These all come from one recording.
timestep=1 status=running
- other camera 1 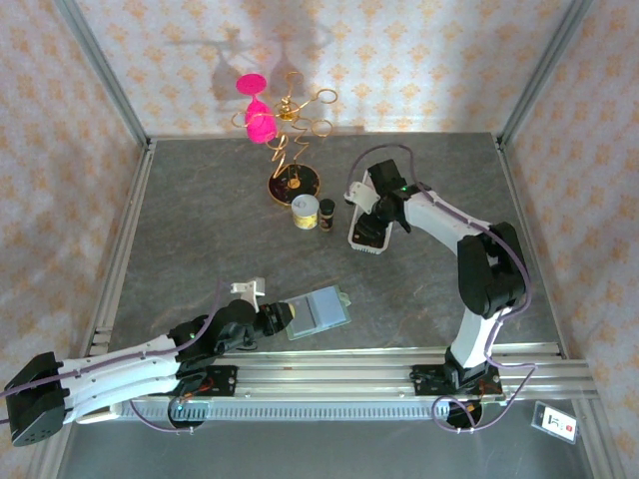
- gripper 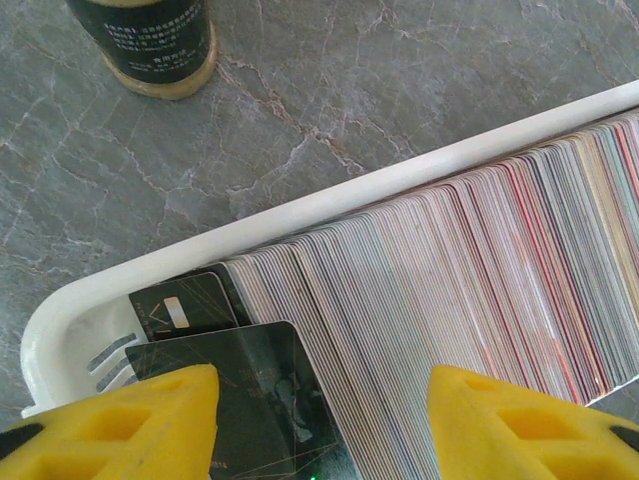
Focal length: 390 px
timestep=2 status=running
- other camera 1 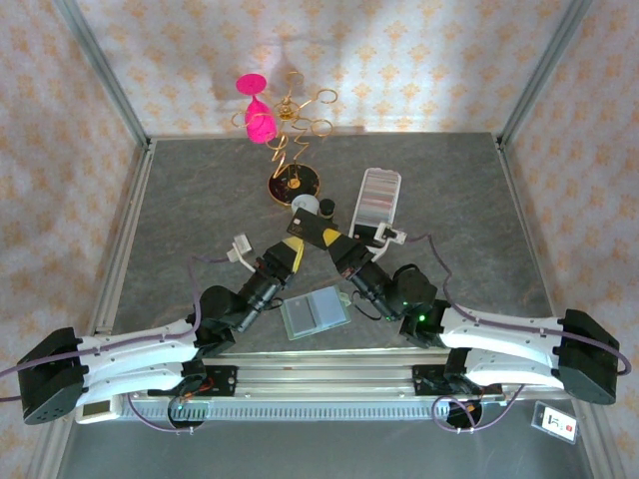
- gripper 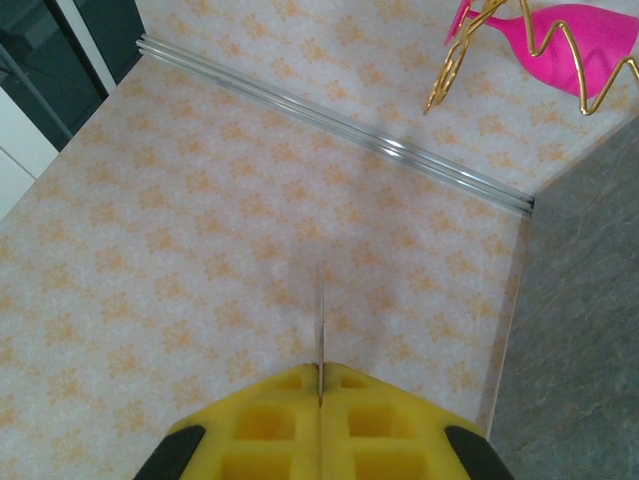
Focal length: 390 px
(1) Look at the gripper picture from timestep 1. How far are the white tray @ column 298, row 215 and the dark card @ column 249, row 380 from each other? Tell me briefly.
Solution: roughly 5.0 cm
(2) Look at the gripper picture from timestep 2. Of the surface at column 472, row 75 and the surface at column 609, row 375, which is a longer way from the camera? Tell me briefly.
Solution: The surface at column 472, row 75 is farther.
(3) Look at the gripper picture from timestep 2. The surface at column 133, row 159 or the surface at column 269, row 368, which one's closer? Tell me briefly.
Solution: The surface at column 269, row 368 is nearer.
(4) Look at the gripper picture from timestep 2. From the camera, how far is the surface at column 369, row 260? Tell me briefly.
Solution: Somewhere near 77.4 cm.
